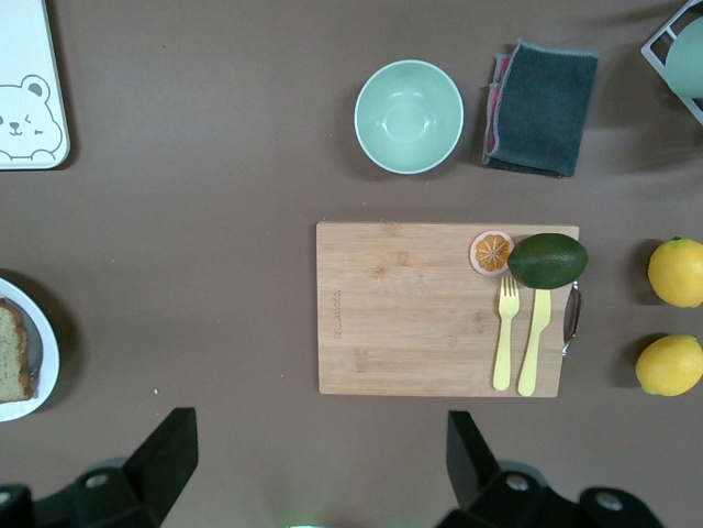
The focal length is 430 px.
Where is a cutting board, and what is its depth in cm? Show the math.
Location: (409, 319)
Edge pixels: (445, 395), (447, 224)
Apparent size = √((447 - 445)² + (395 - 224)²) = 171 px
Physical size ≈ 23.7 cm
Distance = focal length × physical size / apparent size = 430 × 23.7 / 171 = 59.6 cm
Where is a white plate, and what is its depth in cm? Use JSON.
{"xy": [42, 345], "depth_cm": 58.3}
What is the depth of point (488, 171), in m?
0.53
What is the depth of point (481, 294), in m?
0.55
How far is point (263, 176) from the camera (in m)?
0.54
